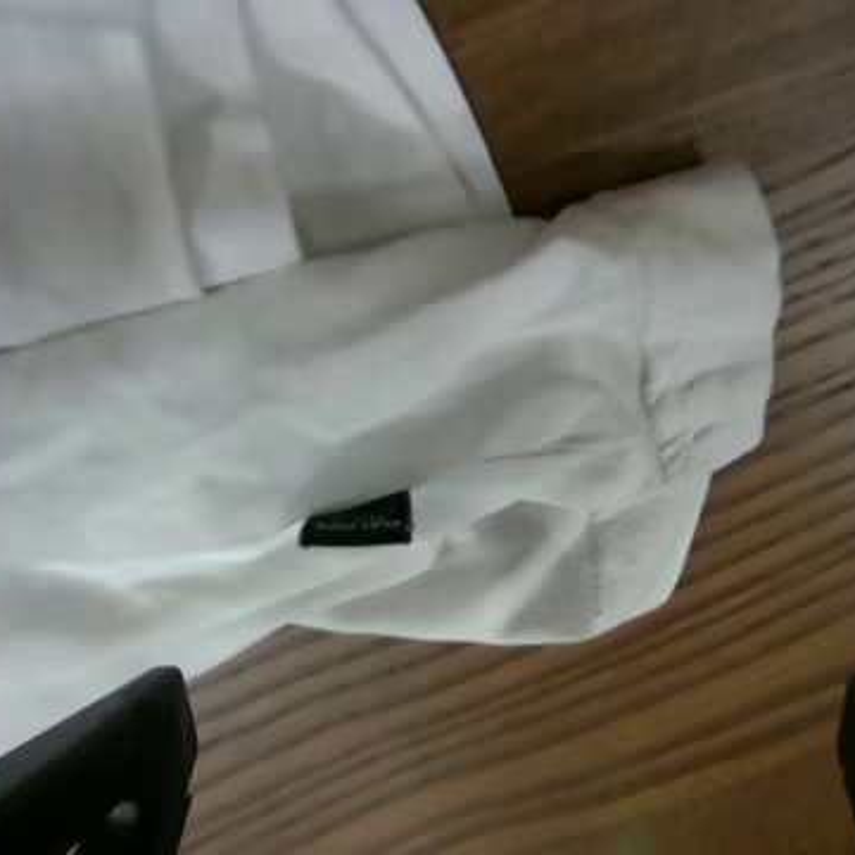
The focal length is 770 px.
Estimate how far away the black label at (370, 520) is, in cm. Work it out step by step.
Real size ≈ 1.6 cm
Opposite edges: (303, 527), (410, 517)
Size in pixels = √((410 − 303)² + (527 − 517)²) = 107 px
Depth = focal length × real size / size in pixels = 770 × 1.6 / 107 = 11.5 cm
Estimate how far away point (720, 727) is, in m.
0.196
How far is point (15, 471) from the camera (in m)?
0.102
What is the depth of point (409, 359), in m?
0.107
